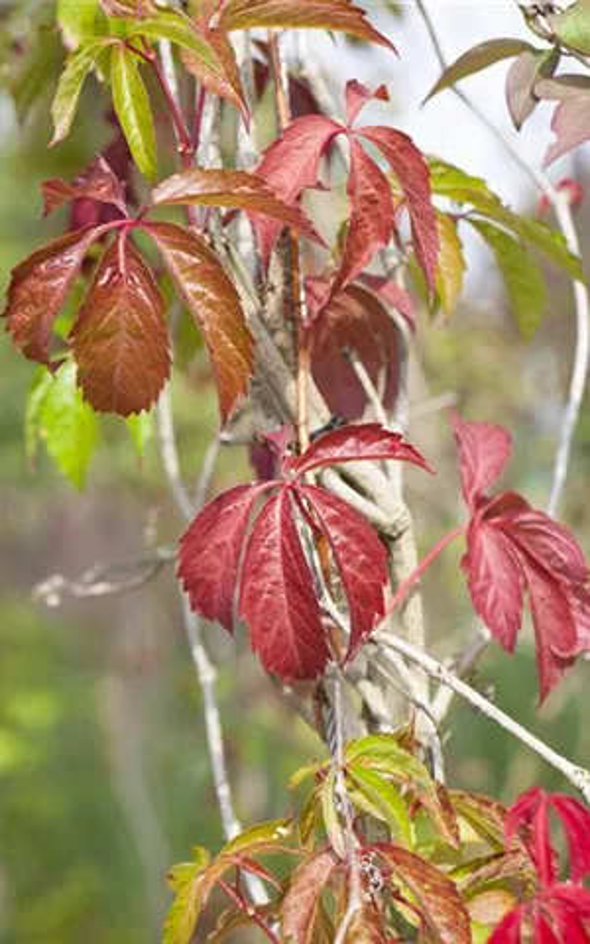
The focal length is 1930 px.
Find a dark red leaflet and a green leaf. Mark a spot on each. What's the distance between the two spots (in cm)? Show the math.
Dark red leaflet: at (282, 596), depth ≈ 69.0 cm
Green leaf: at (502, 215), depth ≈ 81.4 cm
Gap in the image plane ≈ 17.8 cm
Depth gap = 81.4 - 69.0 = 12.4 cm
Distance = √(gap in the image plane² + depth gap²) = √(17.8² + 12.4²) = 21.7 cm
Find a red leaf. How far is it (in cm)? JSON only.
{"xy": [209, 307], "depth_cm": 67.2}
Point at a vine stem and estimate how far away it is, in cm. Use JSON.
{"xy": [294, 258], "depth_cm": 78.9}
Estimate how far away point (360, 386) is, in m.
0.855
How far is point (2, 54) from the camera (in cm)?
106.0
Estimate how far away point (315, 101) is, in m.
0.904
